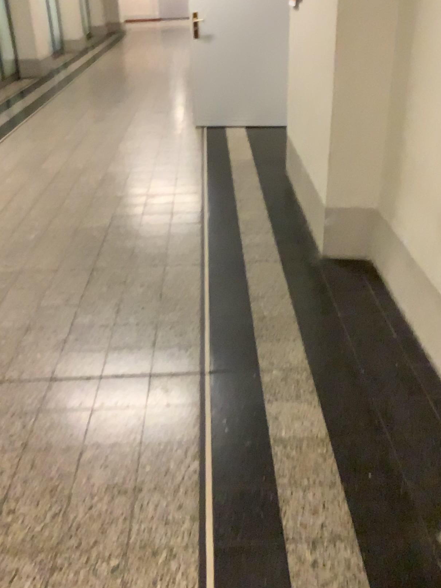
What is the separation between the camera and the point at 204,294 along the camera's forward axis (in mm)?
2929

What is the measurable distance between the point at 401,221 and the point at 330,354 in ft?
2.35

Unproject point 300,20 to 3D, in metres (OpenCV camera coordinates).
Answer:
(0.48, -1.65, 3.53)

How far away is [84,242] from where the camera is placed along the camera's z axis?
3.59 m

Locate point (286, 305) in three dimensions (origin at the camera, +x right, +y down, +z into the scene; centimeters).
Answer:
(32, 6, 281)

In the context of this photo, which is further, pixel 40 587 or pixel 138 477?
pixel 138 477

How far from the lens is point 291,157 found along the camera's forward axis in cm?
405

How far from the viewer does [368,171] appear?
2972mm

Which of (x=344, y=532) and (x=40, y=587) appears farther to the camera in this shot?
(x=344, y=532)

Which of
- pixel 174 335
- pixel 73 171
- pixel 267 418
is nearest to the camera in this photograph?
pixel 267 418

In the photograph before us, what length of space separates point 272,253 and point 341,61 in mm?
1064

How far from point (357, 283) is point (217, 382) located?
1.07m

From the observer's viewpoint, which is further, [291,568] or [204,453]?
[204,453]

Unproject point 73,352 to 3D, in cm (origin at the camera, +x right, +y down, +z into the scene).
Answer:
(-64, 25, 253)

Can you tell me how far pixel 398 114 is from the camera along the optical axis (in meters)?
2.76

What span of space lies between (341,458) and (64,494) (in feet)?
2.92

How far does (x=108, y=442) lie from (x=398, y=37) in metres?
2.17

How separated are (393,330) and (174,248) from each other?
141cm

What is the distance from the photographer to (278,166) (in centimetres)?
480

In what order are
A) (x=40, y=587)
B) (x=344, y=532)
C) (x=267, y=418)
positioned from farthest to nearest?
(x=267, y=418) → (x=344, y=532) → (x=40, y=587)

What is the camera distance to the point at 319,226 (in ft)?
10.8

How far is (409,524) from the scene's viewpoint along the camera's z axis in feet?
5.56

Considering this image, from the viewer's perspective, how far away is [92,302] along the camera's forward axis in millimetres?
2908
